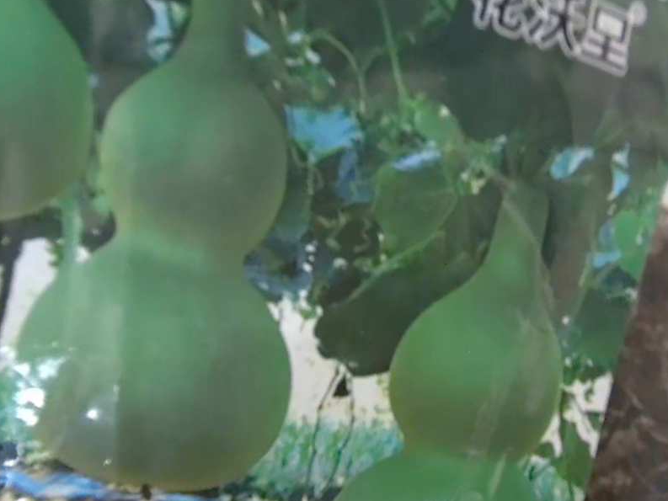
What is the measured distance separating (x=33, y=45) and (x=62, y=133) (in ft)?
0.04

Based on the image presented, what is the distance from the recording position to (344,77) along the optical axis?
3.51 inches

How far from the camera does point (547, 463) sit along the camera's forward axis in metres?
0.09

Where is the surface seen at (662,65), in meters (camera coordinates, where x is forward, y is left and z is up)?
(0.090, -0.056, 0.029)

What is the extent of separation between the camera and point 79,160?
89 mm

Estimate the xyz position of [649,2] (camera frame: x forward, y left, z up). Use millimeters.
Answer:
(90, -53, 39)

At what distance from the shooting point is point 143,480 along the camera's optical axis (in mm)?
89

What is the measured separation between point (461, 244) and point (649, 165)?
0.117ft

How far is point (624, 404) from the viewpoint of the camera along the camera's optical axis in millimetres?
93

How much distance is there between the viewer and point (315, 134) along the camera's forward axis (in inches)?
3.51

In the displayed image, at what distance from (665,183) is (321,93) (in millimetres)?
60

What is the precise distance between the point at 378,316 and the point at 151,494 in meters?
0.04

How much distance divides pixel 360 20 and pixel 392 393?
0.181 ft

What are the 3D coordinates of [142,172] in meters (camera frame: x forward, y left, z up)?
(0.089, 0.027, 0.010)

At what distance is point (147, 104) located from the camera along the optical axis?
0.290ft

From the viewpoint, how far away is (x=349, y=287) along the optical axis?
91mm

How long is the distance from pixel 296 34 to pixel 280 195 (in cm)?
2.3

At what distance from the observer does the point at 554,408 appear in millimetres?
92
